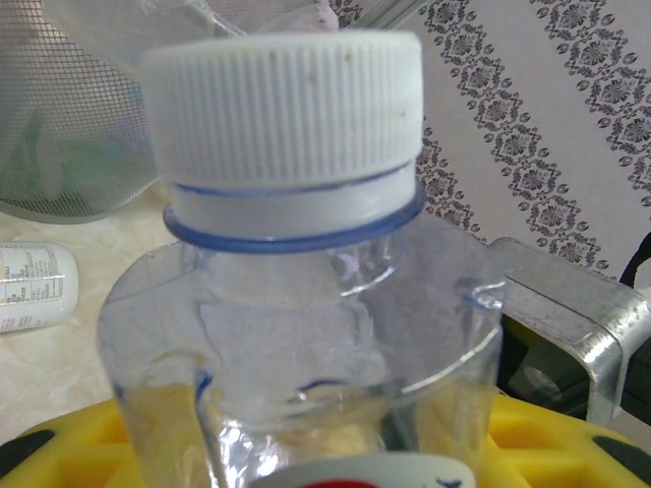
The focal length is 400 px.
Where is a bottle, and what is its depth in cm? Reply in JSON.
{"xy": [39, 279], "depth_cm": 28.7}
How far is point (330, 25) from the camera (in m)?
0.336
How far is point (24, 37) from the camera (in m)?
0.220
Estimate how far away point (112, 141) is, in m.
0.291
